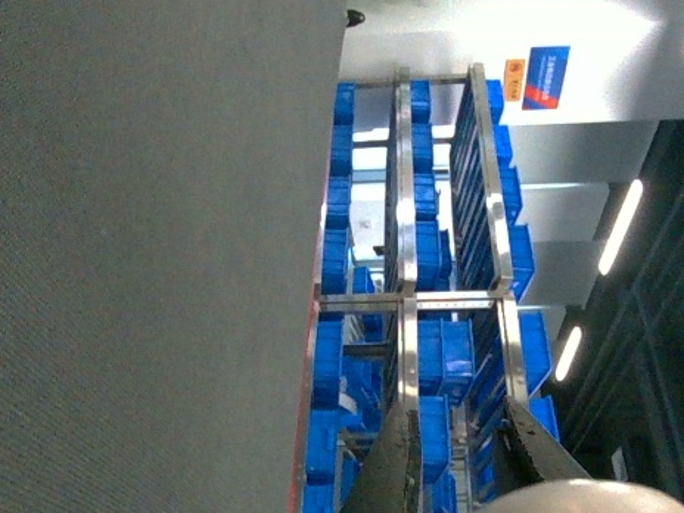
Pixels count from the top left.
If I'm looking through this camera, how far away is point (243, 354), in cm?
around 56 centimetres
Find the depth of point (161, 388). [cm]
around 37 centimetres
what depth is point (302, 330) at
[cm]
around 82 centimetres
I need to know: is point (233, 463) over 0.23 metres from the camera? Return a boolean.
true
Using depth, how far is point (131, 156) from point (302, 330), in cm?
around 51 centimetres
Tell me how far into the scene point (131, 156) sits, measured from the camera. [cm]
around 34 centimetres
